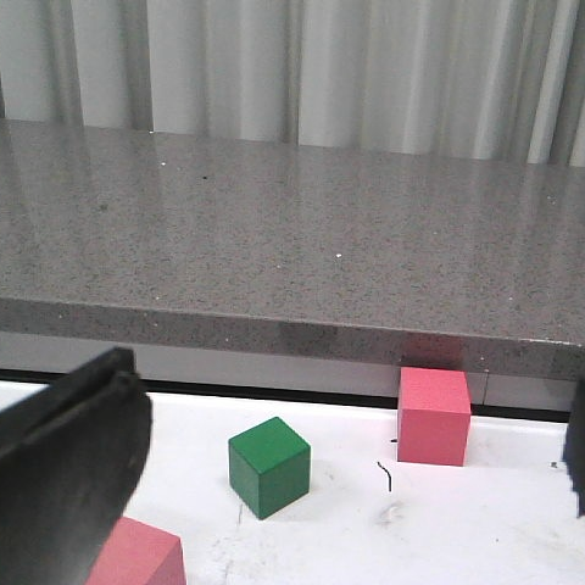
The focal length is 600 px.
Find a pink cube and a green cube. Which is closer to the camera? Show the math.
Pink cube: pixel (433, 416), depth ≈ 50.8 cm
Green cube: pixel (268, 464), depth ≈ 45.5 cm
Depths: 45.5 < 50.8
Answer: green cube
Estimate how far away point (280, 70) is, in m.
1.103
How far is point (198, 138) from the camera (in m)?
1.120
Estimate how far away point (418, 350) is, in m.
0.566
